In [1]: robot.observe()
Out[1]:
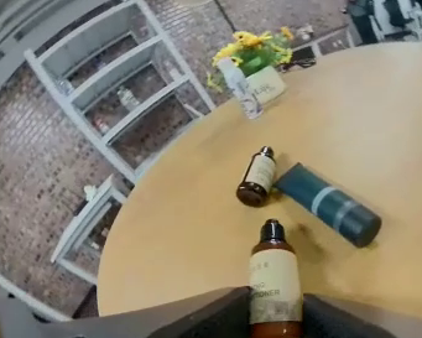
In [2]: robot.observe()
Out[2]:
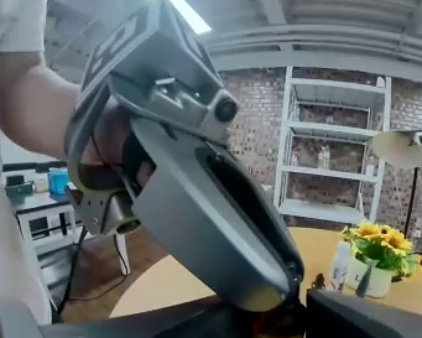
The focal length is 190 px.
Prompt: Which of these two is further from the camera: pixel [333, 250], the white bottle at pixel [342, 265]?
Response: It would be pixel [333, 250].

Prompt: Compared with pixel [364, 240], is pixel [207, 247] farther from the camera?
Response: Nope.

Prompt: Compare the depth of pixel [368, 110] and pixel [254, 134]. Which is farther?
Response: Pixel [254, 134] is further.

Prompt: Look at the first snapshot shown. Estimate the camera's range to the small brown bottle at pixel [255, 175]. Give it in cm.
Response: It's 18.1 cm away.

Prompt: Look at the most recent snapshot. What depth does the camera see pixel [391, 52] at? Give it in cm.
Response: 133.1 cm.

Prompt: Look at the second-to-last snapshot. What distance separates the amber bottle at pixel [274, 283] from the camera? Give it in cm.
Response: Its depth is about 8.8 cm.

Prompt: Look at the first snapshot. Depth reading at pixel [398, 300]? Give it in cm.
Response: Roughly 4.8 cm from the viewpoint.

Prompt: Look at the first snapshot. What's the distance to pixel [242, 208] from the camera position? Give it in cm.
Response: Estimated at 20.0 cm.

